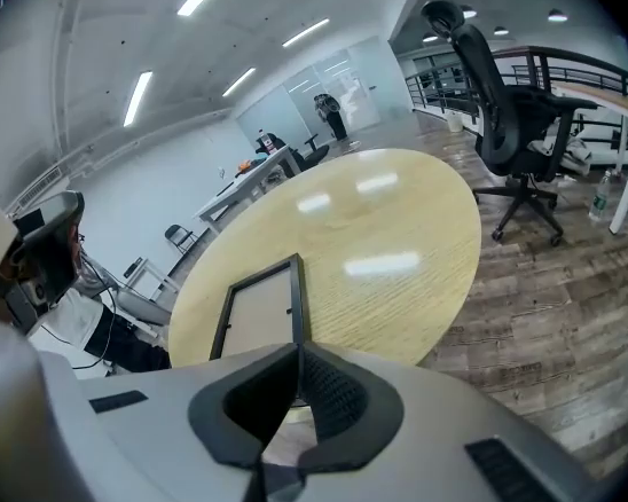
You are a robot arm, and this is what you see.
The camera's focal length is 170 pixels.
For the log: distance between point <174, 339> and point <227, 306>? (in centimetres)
About 14.8 cm
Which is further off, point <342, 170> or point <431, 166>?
Point <342, 170>
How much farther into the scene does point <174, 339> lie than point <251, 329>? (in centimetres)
About 6.2 cm
